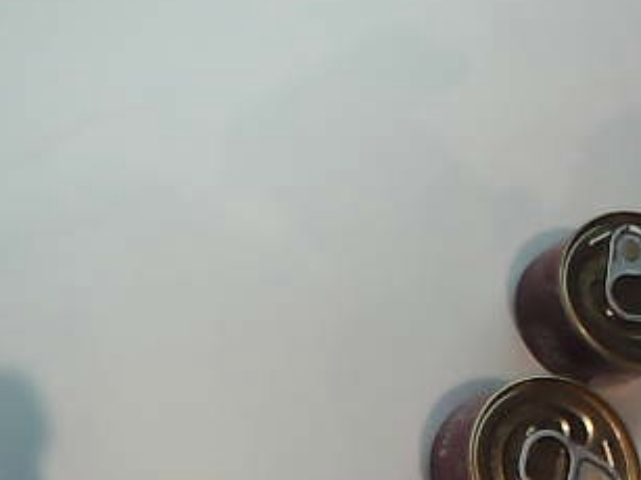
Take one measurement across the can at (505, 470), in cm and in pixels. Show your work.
Physical span ≈ 6.2 cm
Opposite edges: (431, 470), (639, 470)
Span in the image = 639 - 431 = 208 px
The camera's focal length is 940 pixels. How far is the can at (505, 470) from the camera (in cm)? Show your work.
Distance from the camera = focal length · physical span / span in the image = 940 · 6.2 / 208 = 28.0 cm
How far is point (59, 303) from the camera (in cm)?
31.1
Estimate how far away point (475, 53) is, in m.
0.370
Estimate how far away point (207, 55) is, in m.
0.351
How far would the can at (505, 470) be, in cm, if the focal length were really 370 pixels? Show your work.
Distance from the camera = focal length · physical span / span in the image = 370 · 6.2 / 208 = 11.0 cm
